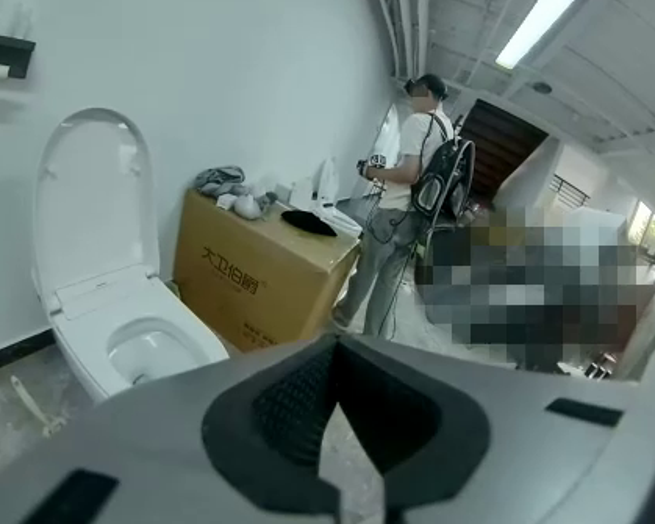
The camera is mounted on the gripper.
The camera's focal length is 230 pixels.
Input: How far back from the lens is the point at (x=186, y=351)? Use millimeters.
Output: 716
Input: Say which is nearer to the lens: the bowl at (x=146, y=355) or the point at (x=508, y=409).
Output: point at (x=508, y=409)
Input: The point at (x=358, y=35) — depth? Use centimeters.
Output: 158.3
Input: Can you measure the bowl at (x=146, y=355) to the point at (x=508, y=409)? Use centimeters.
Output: 96.7
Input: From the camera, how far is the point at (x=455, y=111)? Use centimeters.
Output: 359.1
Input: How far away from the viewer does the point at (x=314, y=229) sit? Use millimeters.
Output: 1302
